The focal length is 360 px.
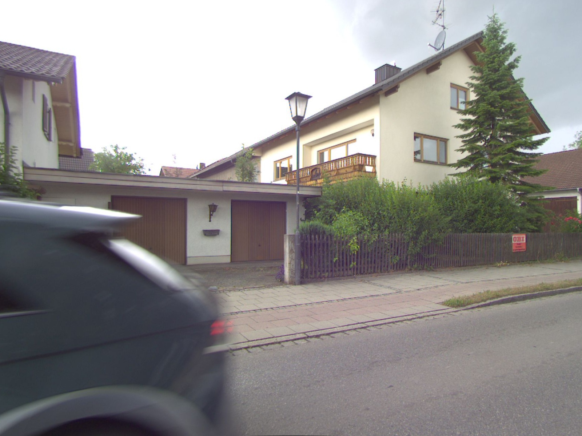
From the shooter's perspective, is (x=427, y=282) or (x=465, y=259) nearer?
(x=427, y=282)

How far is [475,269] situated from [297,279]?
5.84 meters

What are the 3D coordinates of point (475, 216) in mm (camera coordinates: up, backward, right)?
(56, -12764, 6643)

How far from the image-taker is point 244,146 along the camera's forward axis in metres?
20.3

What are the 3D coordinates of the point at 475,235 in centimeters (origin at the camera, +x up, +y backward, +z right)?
(-56, -1170, 610)

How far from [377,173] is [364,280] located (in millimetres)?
8037

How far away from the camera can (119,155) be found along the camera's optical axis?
29.2 m

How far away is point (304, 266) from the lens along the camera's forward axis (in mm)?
8542

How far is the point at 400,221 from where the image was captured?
1027cm

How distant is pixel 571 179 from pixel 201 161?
4686 centimetres

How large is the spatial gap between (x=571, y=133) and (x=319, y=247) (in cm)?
4390

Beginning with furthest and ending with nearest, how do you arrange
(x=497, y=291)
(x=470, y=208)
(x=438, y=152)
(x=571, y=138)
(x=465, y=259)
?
(x=571, y=138), (x=438, y=152), (x=470, y=208), (x=465, y=259), (x=497, y=291)

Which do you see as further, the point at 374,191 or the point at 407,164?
the point at 407,164

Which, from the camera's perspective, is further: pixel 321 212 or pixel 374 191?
pixel 321 212

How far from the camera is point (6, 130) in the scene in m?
9.22

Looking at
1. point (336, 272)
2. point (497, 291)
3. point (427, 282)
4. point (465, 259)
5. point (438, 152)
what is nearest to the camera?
point (497, 291)

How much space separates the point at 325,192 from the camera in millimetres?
13052

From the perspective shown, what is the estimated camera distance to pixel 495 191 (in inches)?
511

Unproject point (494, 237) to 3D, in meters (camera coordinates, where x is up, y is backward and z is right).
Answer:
(-0.63, -12.18, 7.00)

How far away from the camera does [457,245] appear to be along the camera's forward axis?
441 inches

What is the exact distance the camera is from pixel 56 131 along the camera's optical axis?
1698 cm

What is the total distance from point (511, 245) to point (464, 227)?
1670 millimetres

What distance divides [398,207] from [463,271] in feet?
8.19
